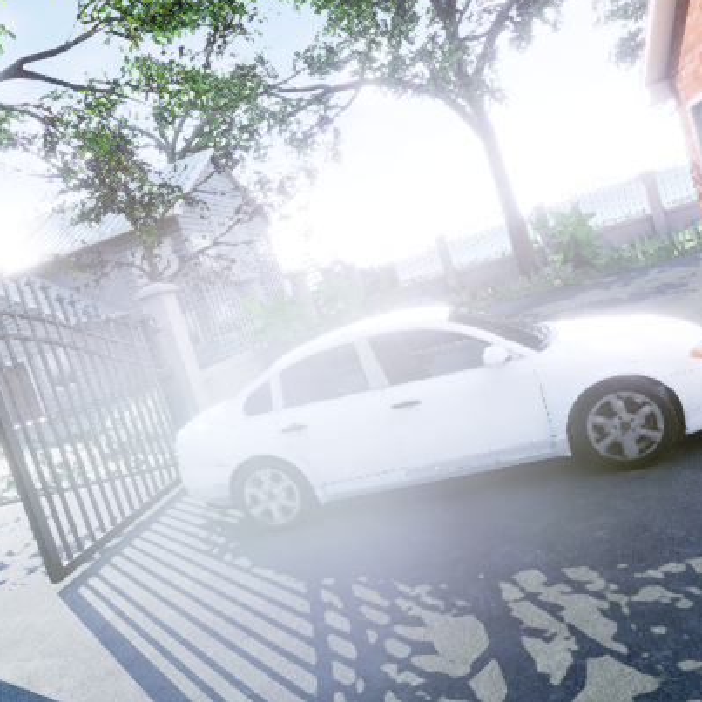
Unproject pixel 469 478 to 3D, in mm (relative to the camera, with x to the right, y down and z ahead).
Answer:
(975, 1056, 4720)

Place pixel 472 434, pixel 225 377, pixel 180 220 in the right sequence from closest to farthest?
pixel 472 434
pixel 225 377
pixel 180 220

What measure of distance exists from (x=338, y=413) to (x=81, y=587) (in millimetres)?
2740

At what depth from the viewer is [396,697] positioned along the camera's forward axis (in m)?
2.54

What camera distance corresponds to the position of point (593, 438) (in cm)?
405

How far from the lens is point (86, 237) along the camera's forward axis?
21.5 meters

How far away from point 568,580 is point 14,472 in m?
4.39

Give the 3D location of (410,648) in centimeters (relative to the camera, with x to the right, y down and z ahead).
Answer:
(29, 149, 283)

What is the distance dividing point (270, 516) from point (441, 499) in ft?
4.74

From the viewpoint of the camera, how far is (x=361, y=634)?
3.05 meters

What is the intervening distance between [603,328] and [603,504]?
1443 mm

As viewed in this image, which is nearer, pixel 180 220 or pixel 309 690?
pixel 309 690

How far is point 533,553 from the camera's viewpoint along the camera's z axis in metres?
3.37

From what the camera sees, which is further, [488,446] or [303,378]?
[303,378]

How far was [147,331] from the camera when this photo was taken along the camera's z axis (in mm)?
7060

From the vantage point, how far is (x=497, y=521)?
386 centimetres

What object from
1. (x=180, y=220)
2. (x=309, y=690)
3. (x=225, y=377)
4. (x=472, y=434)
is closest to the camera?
(x=309, y=690)

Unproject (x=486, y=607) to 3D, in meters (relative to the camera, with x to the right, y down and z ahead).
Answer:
(0.71, 1.34, 2.99)

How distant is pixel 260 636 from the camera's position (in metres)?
3.29

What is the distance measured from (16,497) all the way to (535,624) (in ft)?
30.5

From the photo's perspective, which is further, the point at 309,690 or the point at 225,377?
the point at 225,377

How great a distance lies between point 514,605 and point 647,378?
7.01 feet

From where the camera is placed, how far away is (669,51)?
26.8 feet
